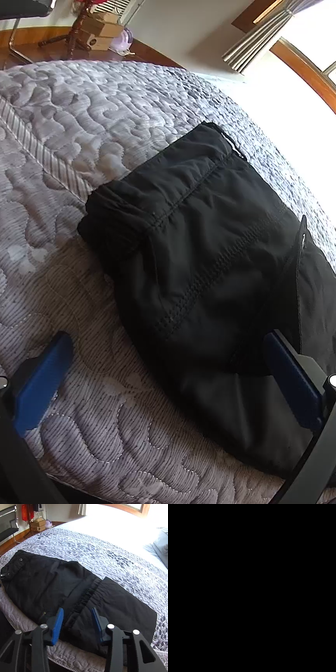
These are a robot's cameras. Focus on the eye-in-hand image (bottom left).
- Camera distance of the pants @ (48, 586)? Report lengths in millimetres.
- About 244 mm from the camera.
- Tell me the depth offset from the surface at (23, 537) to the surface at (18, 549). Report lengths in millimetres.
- Approximately -1139 mm.
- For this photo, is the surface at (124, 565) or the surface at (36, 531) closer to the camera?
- Going with the surface at (124, 565).
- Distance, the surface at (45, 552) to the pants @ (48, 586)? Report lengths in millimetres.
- Looks like 266 mm.
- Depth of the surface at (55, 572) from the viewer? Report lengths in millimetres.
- Roughly 272 mm.
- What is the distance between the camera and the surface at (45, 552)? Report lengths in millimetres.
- 405 mm.
